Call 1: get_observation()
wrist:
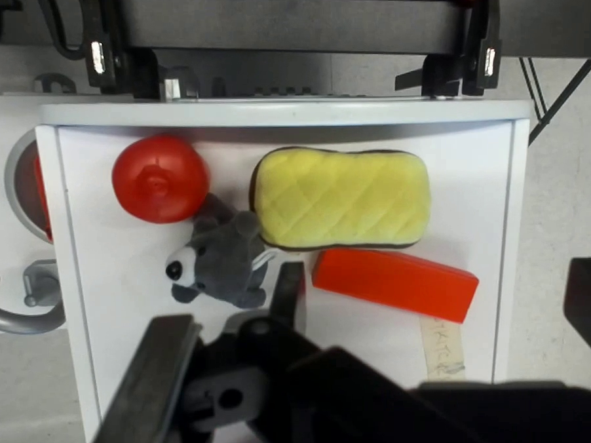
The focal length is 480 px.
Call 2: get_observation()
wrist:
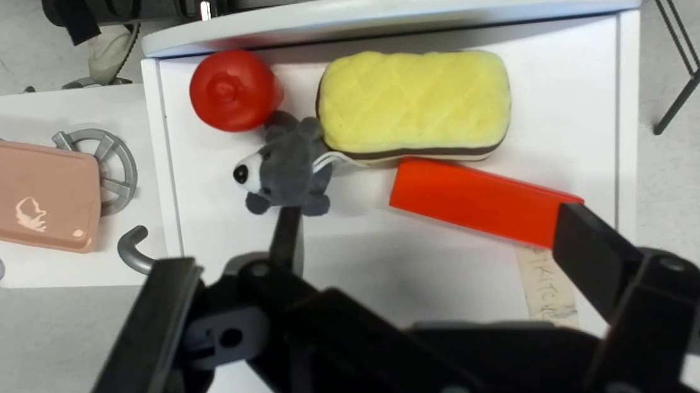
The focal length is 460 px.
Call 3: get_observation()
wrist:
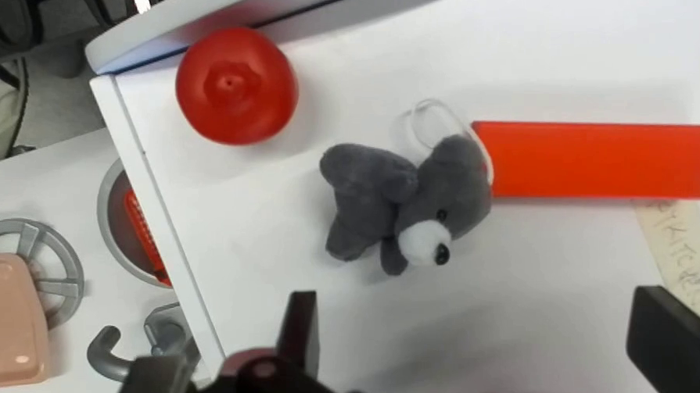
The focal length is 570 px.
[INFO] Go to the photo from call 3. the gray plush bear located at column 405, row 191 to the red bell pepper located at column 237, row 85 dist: 7 centimeters
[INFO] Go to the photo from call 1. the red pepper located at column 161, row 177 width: 4 centimeters
